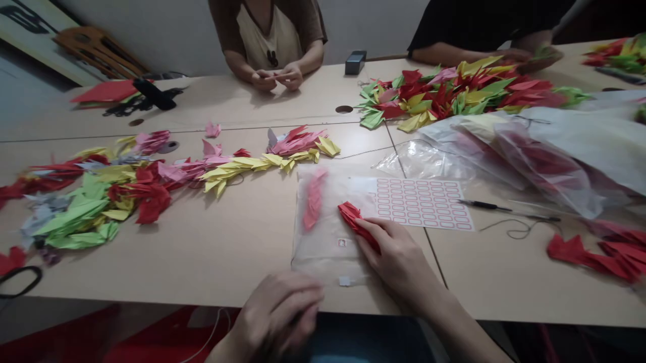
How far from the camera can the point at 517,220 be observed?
0.860 ft

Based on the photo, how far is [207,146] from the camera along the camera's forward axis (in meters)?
0.403

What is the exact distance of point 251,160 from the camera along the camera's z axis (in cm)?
36.7

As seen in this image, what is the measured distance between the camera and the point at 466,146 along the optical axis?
1.084 feet

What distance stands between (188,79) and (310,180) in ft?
2.971

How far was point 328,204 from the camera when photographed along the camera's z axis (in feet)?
0.967

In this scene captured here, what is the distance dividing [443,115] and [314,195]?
42.0 centimetres

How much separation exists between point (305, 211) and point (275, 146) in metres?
0.226

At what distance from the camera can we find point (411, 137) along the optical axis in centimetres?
39.0

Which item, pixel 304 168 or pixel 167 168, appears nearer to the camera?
pixel 304 168

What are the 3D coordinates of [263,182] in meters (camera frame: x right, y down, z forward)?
(-0.121, -0.001, 0.352)

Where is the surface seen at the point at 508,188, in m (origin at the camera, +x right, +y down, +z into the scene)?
(0.350, 0.015, 0.290)

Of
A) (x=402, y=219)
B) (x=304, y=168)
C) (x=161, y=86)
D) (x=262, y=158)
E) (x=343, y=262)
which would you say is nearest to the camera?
(x=343, y=262)

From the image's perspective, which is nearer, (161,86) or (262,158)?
(262,158)

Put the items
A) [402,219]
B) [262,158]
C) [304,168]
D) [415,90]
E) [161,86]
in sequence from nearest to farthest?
[402,219], [304,168], [262,158], [415,90], [161,86]

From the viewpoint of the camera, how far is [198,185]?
35.0 cm

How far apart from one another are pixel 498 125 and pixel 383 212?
11.27 inches

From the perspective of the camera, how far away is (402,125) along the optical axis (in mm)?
410

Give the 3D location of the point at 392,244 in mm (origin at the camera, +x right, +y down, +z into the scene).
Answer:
(93, 102, 196)

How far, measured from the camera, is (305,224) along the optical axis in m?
0.269

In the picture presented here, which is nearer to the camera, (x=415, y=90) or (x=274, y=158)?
(x=274, y=158)

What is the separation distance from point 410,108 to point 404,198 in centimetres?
33.4

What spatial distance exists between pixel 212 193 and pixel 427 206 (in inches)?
17.07
